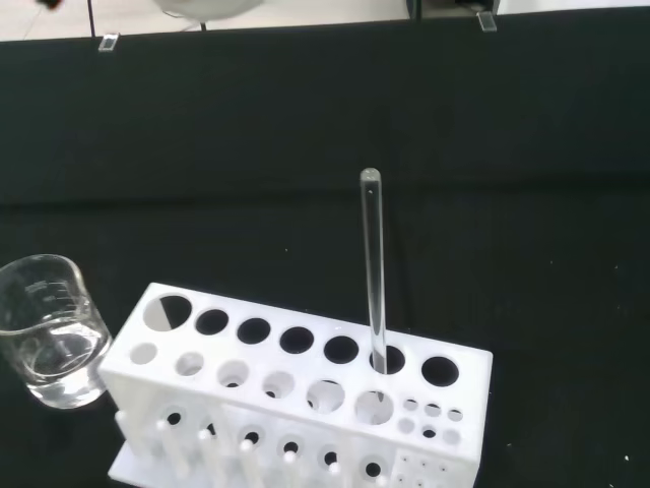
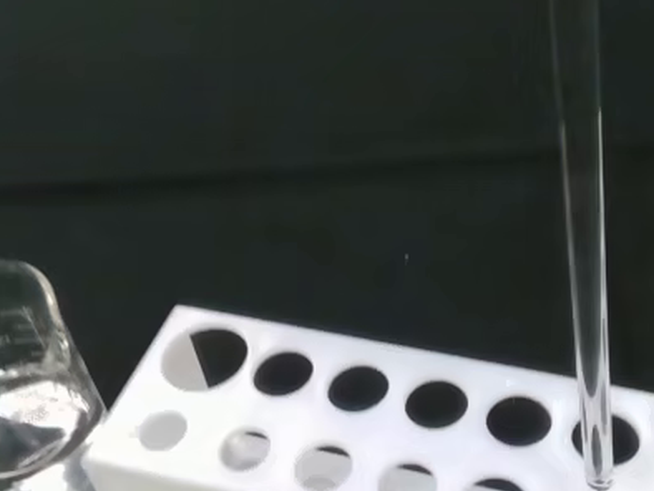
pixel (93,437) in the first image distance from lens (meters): 0.44
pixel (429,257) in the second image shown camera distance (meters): 0.51
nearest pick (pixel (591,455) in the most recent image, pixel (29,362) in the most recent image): pixel (591,455) in the most recent image
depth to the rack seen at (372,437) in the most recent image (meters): 0.34
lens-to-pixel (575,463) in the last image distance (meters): 0.32
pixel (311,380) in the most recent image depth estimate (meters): 0.36
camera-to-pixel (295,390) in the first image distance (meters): 0.35
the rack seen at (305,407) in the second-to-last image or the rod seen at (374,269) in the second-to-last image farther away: rack
